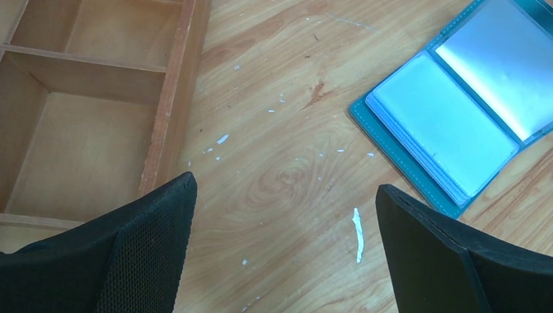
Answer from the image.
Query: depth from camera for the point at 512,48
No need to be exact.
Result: 22 centimetres
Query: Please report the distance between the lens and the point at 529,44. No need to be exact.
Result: 22 centimetres
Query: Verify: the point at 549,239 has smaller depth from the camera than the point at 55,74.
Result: Nope
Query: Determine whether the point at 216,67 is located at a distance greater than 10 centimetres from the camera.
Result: Yep
